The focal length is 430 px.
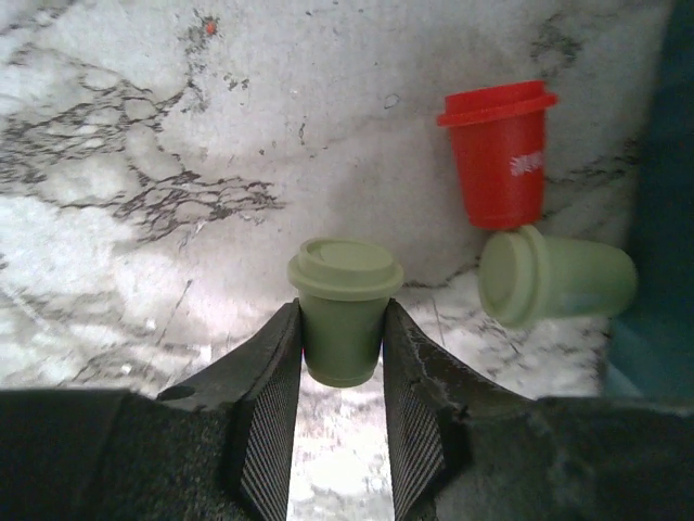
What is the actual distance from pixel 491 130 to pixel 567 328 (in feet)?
0.285

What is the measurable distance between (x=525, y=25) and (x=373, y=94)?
0.190 ft

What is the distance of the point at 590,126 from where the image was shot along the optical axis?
0.152 m

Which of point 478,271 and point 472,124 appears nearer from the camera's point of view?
point 472,124

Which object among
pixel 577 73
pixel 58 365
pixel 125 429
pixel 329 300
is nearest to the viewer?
pixel 125 429

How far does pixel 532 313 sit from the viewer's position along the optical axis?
131 millimetres

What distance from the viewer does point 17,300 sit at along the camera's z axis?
0.585ft

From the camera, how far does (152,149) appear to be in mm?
164

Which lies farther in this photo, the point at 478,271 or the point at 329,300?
the point at 478,271

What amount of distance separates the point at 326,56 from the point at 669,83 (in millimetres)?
116

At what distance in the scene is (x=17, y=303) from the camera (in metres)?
0.179

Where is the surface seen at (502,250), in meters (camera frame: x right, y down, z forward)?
(0.051, -0.004, 0.141)

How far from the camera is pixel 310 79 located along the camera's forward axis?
0.156 m

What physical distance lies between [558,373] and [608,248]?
56mm

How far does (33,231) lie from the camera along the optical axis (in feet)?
0.568

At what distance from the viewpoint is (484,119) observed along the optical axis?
0.404 feet

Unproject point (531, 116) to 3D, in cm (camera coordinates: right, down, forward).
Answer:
(5.4, -4.3, 12.4)
